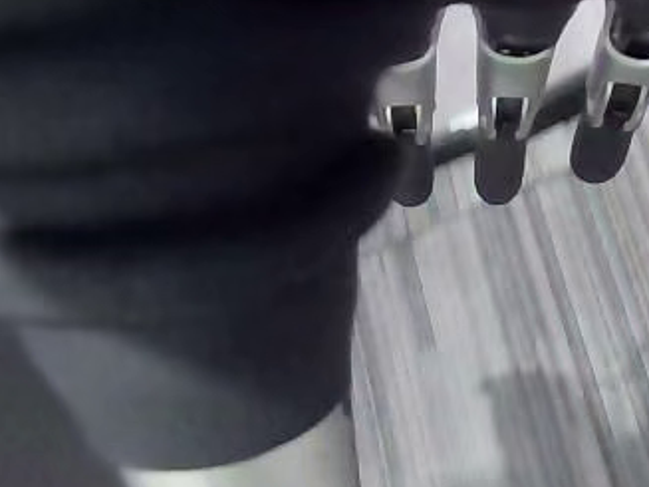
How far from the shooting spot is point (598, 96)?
0.428 feet

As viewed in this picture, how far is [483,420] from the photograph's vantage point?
2.025ft

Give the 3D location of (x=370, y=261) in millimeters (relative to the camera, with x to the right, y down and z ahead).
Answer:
(56, 22, 733)

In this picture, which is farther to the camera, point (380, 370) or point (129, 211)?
point (380, 370)

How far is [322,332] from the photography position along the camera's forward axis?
0.068 meters

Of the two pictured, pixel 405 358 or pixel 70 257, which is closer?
pixel 70 257

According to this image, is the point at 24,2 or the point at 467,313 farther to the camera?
the point at 467,313

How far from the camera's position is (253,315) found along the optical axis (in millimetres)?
61

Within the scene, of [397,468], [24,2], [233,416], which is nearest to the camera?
[24,2]

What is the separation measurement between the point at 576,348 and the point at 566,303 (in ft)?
0.166

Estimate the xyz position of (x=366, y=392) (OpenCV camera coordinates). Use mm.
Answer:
(47, 173, 683)

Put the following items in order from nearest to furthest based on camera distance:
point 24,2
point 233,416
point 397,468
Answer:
point 24,2 → point 233,416 → point 397,468

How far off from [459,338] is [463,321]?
21 mm

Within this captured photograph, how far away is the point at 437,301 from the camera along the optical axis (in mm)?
677

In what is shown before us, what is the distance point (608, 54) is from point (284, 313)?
8.8cm

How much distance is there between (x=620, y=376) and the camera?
0.571 metres

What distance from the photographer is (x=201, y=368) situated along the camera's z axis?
63 millimetres

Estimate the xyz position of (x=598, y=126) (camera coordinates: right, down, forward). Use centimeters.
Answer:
(6.6, -2.8, 14.3)

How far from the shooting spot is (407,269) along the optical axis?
70.4cm

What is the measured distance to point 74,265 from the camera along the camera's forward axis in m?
0.055

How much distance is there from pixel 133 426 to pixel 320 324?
24 mm

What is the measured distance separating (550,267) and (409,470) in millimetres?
275

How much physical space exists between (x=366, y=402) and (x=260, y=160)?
656 millimetres
